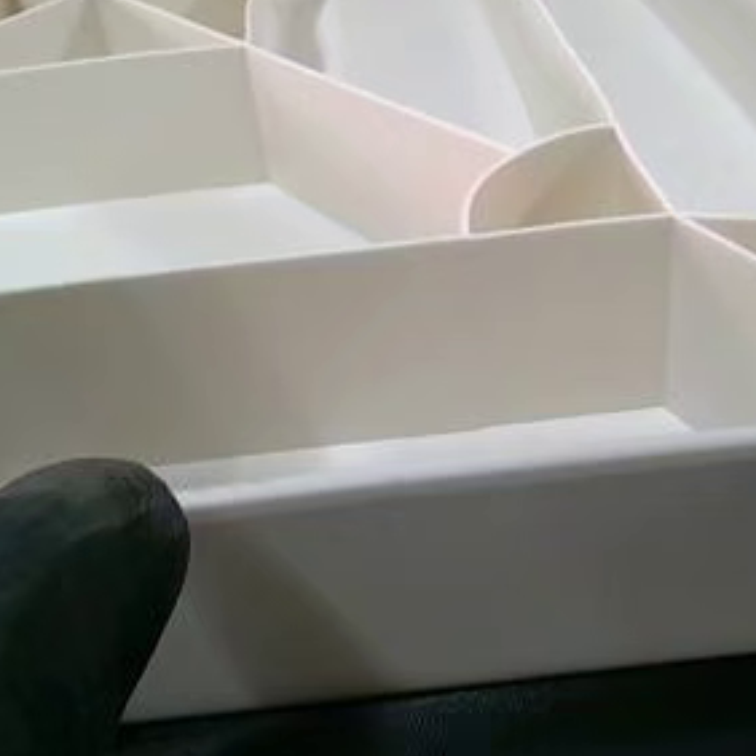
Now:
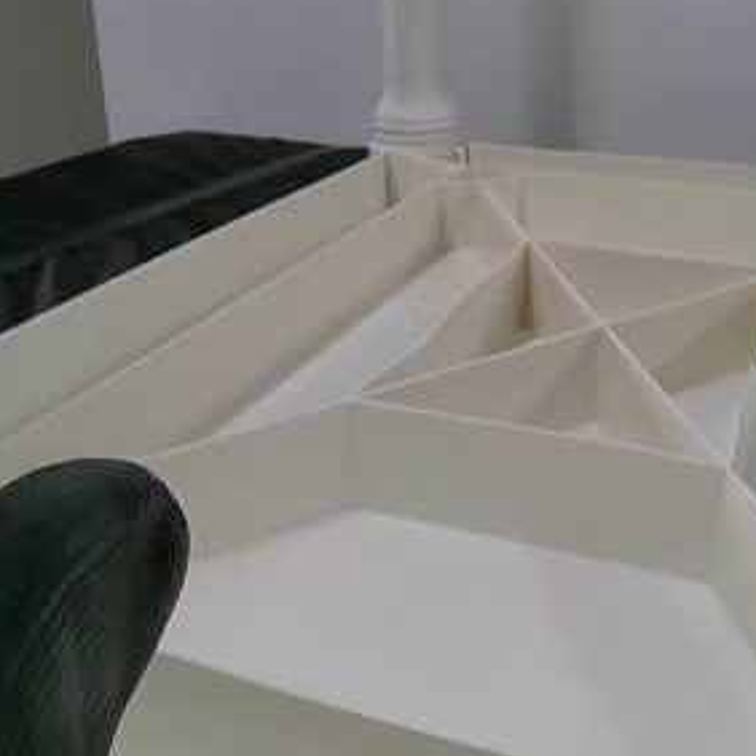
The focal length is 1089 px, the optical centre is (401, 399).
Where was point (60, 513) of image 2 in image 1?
on the gripper
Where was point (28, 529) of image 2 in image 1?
on the gripper
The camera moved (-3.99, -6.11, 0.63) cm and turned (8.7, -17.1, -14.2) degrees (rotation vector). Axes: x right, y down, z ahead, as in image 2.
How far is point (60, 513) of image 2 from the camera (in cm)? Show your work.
Match in image 1: it moves with the camera, so can't triangulate
Depth by eye: about 8.1 cm
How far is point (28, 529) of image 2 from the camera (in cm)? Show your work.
Match in image 1: it moves with the camera, so can't triangulate
Depth by eye: about 7.8 cm
